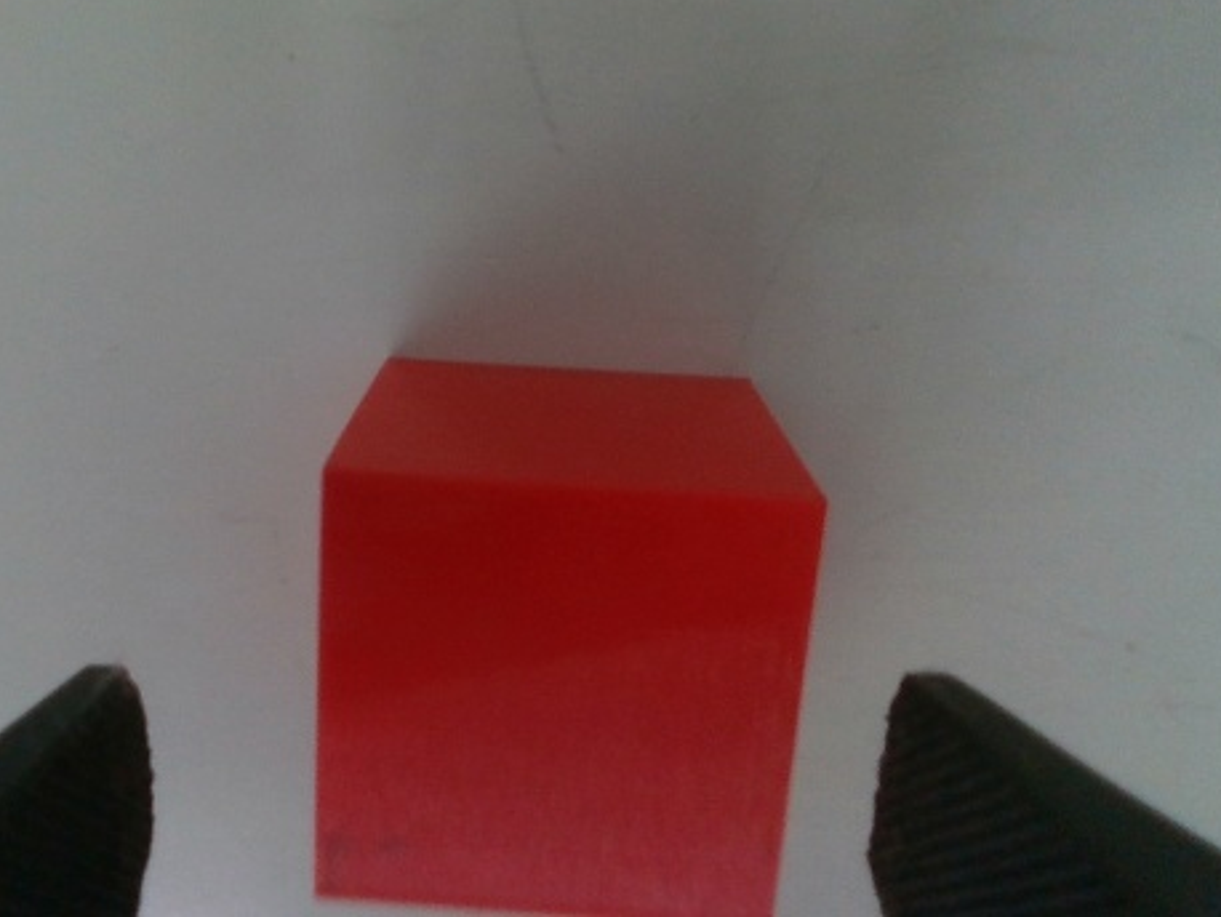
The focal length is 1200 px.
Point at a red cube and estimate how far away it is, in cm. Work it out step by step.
Pixel: (574, 513)
Edge pixels: (320, 626), (805, 654)
Span in the image = √((805 - 320)² + (654 - 626)²) = 486 px
Physical span ≈ 5.0 cm
Distance = focal length · physical span / span in the image = 1200 · 5.0 / 486 = 12.3 cm
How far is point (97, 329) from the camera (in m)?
0.17
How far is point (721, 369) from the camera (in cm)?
16.3
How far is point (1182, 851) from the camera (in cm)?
8.4
